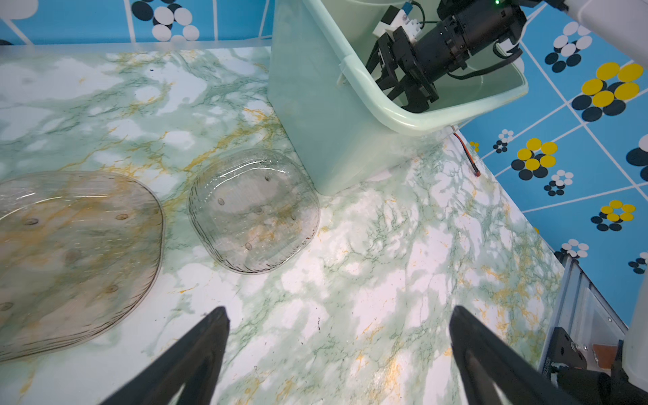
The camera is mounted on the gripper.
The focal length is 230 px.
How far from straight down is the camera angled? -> 32°
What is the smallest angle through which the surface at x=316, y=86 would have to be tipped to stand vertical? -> 8°
